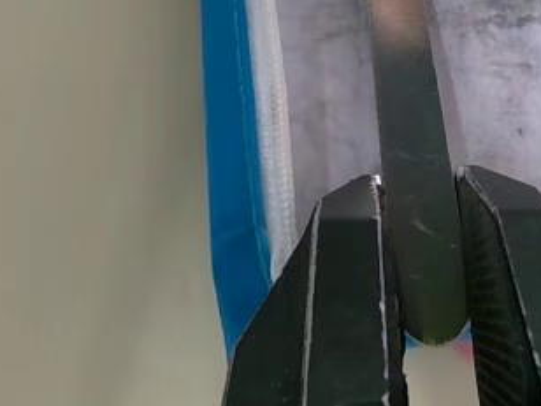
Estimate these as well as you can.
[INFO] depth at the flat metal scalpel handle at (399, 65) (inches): 4
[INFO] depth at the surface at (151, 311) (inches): 5
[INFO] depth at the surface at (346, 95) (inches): 5
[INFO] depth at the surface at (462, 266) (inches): 3
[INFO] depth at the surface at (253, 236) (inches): 5
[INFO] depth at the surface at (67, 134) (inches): 5
